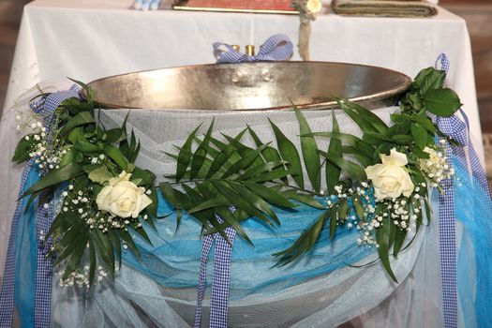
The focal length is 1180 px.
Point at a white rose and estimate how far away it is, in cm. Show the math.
Location: (123, 197)
Edge pixels: (97, 195), (151, 200)
Size in the image = sqrt((151 - 97)**2 + (200 - 195)**2) = 54 px
Physical size ~ 8.8 cm
Distance from the camera = focal length * physical size / size in the image = 1180 * 8.8 / 54 = 192.3 cm
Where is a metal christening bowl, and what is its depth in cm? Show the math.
Location: (252, 87)
Edge pixels: (95, 90), (410, 82)
Size in the image = sqrt((410 - 95)**2 + (90 - 82)**2) = 315 px
Physical size ~ 66.6 cm
Distance from the camera = focal length * physical size / size in the image = 1180 * 66.6 / 315 = 249.5 cm
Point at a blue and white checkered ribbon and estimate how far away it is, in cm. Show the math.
Location: (264, 54)
Edge pixels: (216, 55), (292, 47)
Size in the image = sqrt((292 - 216)**2 + (55 - 47)**2) = 76 px
Physical size ~ 16.6 cm
Distance from the camera = focal length * physical size / size in the image = 1180 * 16.6 / 76 = 257.7 cm
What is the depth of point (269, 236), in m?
1.99
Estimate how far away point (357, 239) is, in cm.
200.7
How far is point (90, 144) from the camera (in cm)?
199.1
